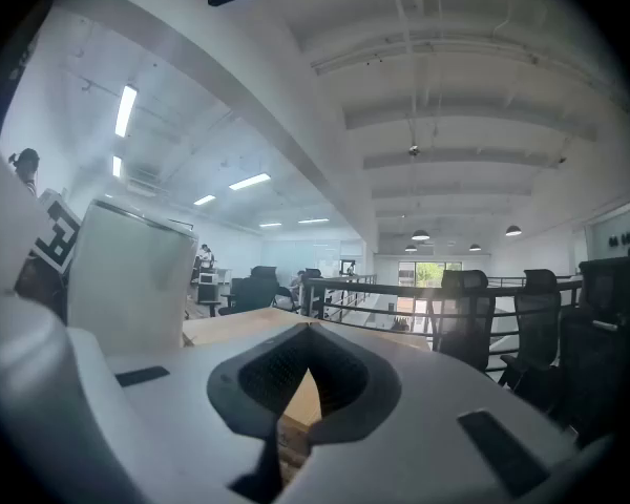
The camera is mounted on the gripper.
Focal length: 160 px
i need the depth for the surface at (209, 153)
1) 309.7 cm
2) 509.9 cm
1)
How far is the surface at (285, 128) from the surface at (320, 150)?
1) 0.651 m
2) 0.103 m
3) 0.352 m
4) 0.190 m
1)
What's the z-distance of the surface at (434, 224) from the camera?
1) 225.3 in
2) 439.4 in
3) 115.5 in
1)
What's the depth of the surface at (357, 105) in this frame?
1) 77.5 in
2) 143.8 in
1)
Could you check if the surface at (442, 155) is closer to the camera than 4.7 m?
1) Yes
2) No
1)
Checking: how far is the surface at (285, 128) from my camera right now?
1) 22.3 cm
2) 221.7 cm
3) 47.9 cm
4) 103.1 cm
4)
